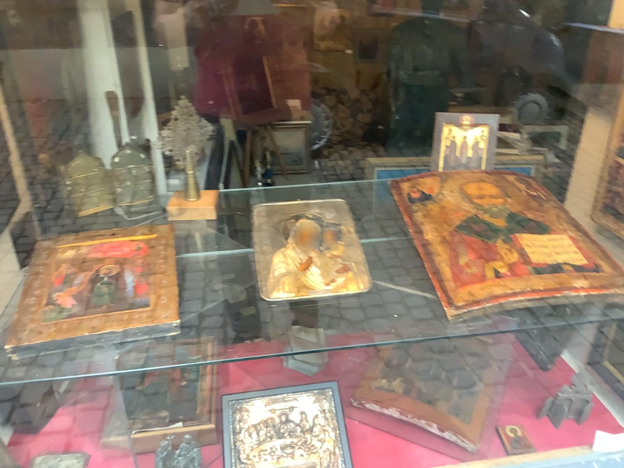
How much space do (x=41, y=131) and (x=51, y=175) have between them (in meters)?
0.06

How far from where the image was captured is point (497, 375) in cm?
102

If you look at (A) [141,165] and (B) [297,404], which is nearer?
(A) [141,165]

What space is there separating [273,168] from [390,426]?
755 mm

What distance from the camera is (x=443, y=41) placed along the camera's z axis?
2.16ft

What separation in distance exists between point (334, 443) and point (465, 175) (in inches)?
25.7

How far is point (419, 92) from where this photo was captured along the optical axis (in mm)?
688

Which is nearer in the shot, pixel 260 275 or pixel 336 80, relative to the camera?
pixel 336 80

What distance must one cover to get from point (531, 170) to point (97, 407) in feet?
3.67

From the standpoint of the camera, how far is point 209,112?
66 centimetres

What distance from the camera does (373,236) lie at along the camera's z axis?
2.59 feet

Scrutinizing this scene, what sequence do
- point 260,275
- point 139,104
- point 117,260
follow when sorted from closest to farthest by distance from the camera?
point 139,104 → point 260,275 → point 117,260

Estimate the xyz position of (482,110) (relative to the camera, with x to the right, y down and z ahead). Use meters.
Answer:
(0.24, -0.17, 0.71)

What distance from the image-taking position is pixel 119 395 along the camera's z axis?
104 cm

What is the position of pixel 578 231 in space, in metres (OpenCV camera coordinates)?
(0.45, 0.00, 0.86)

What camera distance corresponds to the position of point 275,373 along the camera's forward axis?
0.88m

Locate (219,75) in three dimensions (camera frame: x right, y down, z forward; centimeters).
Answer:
(-11, -19, 63)

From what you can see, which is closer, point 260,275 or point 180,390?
point 260,275

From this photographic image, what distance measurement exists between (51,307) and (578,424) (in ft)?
3.87

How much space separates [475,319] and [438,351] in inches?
3.5

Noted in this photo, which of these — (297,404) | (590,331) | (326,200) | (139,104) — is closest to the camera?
(139,104)

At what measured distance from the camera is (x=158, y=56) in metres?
0.61

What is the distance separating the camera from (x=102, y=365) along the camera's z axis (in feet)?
2.80
